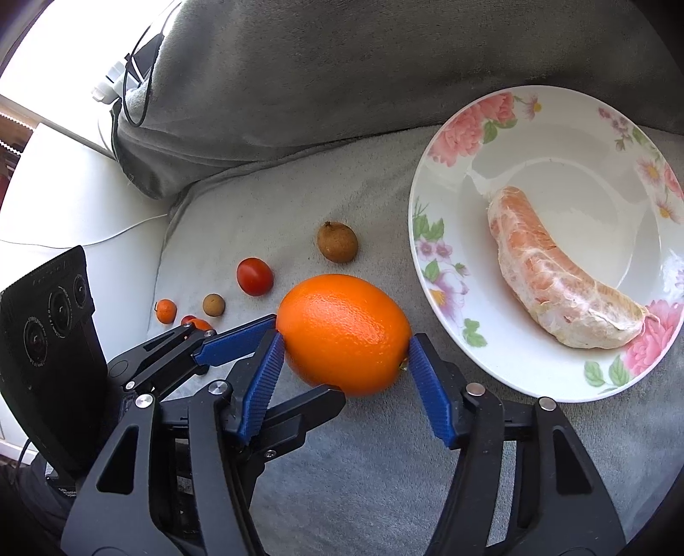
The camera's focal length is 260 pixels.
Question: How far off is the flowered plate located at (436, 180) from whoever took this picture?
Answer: 5.4in

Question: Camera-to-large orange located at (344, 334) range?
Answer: 4.4in

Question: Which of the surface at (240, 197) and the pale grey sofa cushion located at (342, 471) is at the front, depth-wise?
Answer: the pale grey sofa cushion located at (342, 471)

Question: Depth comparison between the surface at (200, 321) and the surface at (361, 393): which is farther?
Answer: the surface at (200, 321)

